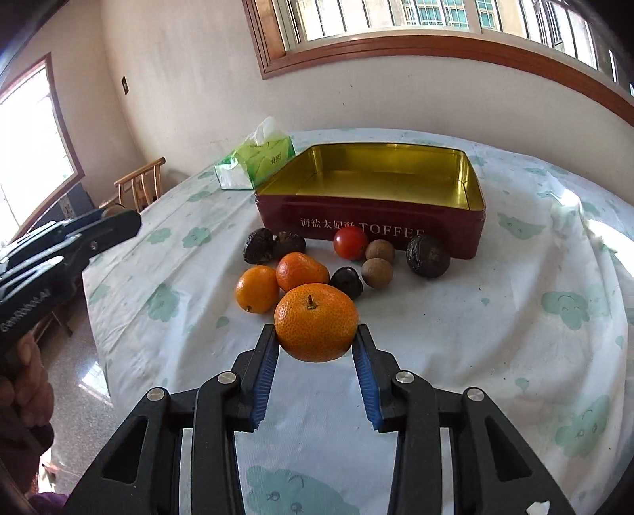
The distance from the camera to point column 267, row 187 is 27.5 cm.
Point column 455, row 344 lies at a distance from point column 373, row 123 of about 73.4 cm.
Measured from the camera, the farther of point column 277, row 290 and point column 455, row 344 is point column 277, row 290.
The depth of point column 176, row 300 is 22.7 cm.
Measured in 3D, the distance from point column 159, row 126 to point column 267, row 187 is 192.4 cm.
